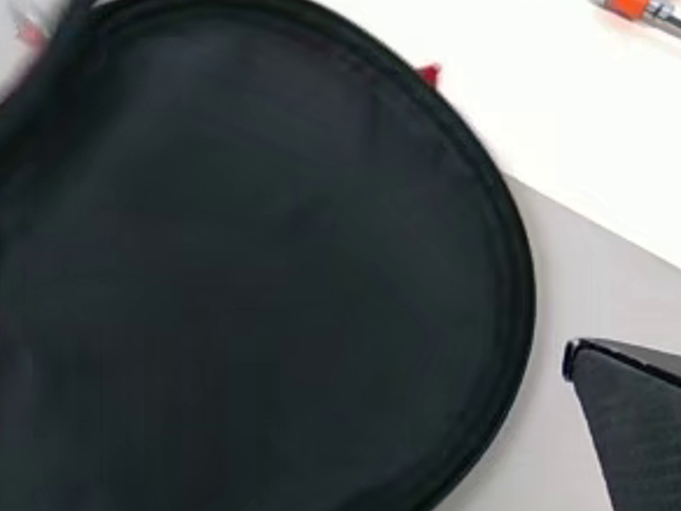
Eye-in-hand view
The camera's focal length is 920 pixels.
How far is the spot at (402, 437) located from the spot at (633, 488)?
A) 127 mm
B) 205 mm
B
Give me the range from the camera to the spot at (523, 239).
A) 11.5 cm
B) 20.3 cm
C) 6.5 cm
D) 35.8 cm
D
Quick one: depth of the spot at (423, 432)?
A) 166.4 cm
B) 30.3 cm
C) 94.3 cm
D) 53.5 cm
B
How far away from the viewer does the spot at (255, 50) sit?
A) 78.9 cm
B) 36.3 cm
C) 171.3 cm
B
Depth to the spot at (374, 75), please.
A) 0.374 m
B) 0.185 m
A
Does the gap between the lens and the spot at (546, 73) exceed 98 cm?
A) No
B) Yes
A
